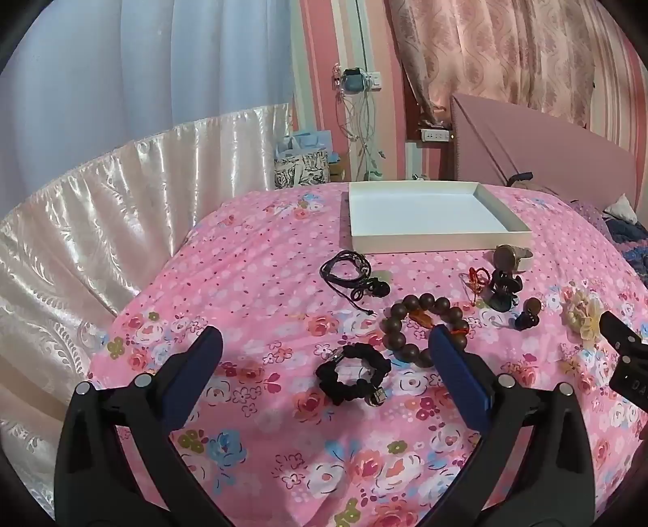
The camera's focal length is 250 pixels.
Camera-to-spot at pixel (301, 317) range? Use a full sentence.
The depth at the spot at pixel (301, 317) is 291 mm.
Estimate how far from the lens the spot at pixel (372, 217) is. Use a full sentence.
The spot at pixel (372, 217) lies at roughly 477 mm from the camera.
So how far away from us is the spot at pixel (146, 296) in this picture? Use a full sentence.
The spot at pixel (146, 296) is at a depth of 320 mm.
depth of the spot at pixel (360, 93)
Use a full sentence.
In camera coordinates, the spot at pixel (360, 93) has a depth of 1016 mm.
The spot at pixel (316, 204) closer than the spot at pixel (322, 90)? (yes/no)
Yes
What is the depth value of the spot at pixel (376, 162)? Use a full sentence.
The z-distance from the camera to the spot at pixel (376, 162) is 1204 mm.
